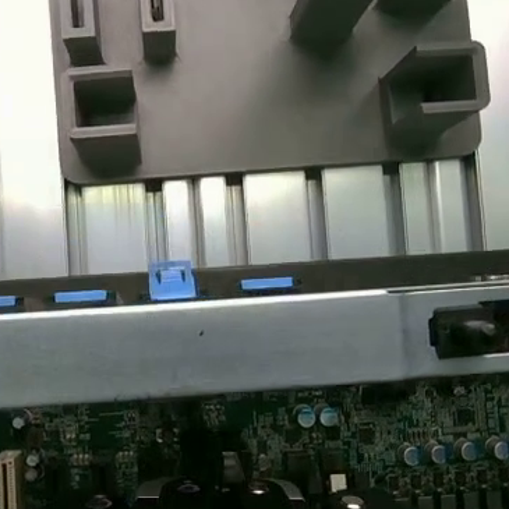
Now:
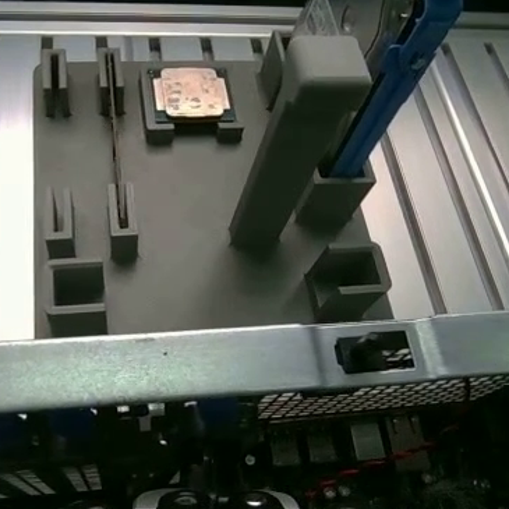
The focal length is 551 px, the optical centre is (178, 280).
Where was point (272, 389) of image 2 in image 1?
[337, 383]
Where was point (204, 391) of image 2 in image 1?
[249, 385]
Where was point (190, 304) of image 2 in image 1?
[240, 122]
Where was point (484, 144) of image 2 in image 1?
out of view
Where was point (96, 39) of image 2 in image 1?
out of view
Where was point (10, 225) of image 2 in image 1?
[20, 15]
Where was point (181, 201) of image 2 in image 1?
out of view
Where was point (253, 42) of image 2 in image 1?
out of view
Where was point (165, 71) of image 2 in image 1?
out of view
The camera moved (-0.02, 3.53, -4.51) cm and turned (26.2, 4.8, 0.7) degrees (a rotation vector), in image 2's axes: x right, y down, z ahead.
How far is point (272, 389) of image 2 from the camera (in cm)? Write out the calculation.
In image 1: (337, 383)
Lens distortion: small
Corrected for the turn = (337, 383) rotated by (-26.2, -4.8, -0.7) degrees = (320, 683)
Disparity in y = 683 - 389 = 294 px
Pixels from centre = 683 - 280 = 403 px
Depth = (focal length * move down - pixels from centre * move ahead) / disparity = (551 * 3.53 - 403 * (-4.51)) / 294 = (1945.03 - (-1817.53)) / 294 = 3762.56 / 294 = 12.8 cm
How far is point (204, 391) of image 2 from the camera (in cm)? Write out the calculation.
In image 1: (249, 385)
Lens distortion: small
Corrected for the turn = (249, 385) rotated by (-26.2, -4.8, -0.7) degrees = (216, 692)
Disparity in y = 692 - 391 = 301 px
Pixels from centre = 692 - 280 = 412 px
Depth = (focal length * move down - pixels from centre * move ahead) / disparity = (551 * 3.53 - 412 * (-4.51)) / 301 = (1945.03 - (-1858.12)) / 301 = 3803.15 / 301 = 12.6 cm
